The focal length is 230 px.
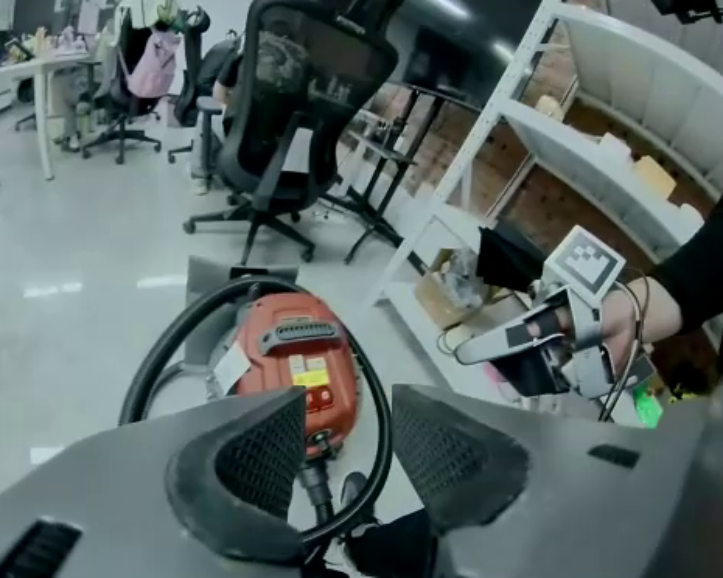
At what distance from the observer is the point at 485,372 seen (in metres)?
0.94

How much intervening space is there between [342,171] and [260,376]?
2305mm

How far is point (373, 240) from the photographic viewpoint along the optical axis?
5.662ft

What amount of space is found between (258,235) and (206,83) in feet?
3.64

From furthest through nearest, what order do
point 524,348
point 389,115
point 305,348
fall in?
1. point 389,115
2. point 305,348
3. point 524,348

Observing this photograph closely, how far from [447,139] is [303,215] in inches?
44.43

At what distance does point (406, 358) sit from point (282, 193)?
903mm

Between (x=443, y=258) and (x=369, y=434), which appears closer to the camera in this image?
(x=369, y=434)

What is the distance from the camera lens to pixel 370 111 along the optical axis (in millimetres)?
1719

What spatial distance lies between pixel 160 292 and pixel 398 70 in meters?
1.72

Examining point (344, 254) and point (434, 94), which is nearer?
point (434, 94)

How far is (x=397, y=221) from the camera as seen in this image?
5.962 feet

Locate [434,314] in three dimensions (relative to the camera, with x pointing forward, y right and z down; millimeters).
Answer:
(1025, 325, 116)

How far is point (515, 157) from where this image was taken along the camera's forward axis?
3.581ft

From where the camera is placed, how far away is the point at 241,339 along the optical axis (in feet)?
1.22

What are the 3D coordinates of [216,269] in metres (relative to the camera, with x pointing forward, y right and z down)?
(0.472, -0.324, -0.040)

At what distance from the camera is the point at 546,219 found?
3.467ft

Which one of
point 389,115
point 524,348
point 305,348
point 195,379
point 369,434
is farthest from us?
point 389,115

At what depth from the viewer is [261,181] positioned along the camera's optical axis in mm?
748

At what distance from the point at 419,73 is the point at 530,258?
3.763 ft

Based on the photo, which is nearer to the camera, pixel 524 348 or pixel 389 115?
pixel 524 348

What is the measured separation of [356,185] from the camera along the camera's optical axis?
2.08m

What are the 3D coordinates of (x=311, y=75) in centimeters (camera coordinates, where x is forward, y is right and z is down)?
(59.6, -15.9, -71.2)
